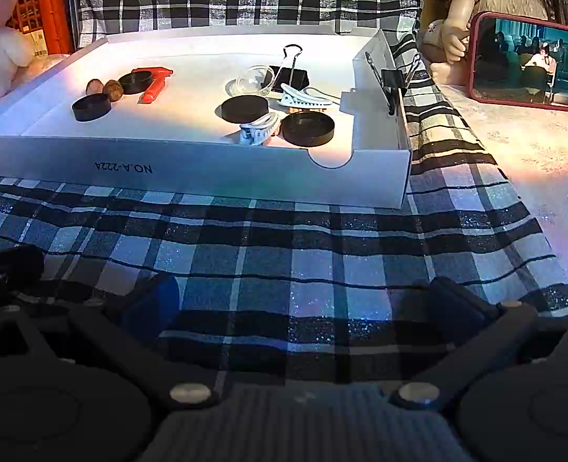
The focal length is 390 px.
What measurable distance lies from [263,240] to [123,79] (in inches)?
9.46

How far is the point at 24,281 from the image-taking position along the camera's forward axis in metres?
0.157

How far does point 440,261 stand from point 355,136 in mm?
108

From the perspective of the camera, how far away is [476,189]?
19.5 cm

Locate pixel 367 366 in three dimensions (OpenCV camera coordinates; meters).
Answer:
(0.029, 0.049, 0.133)

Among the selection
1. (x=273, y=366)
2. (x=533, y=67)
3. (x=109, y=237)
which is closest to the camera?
(x=273, y=366)

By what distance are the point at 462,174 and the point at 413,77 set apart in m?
0.151

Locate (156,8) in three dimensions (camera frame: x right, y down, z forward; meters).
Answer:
(-0.141, -0.233, 0.357)

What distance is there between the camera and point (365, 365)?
0.438ft

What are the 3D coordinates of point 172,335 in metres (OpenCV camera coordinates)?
(-0.042, 0.041, 0.143)

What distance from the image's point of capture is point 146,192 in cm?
20.5

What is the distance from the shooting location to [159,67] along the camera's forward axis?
0.334m

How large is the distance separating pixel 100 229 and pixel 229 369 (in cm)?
10.2

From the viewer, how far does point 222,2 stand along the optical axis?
355 millimetres

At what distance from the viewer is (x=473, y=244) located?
0.558ft

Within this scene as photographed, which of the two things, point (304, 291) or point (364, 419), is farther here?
point (304, 291)

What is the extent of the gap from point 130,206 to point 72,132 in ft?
0.414

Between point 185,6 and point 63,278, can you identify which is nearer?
point 63,278

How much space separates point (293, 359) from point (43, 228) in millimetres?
152

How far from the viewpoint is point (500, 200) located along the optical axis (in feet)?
0.611

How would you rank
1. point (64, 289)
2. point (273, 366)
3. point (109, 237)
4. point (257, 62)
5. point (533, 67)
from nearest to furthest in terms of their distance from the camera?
point (273, 366)
point (64, 289)
point (109, 237)
point (533, 67)
point (257, 62)

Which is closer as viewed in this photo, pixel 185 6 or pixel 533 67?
pixel 533 67

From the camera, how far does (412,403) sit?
0.056 m
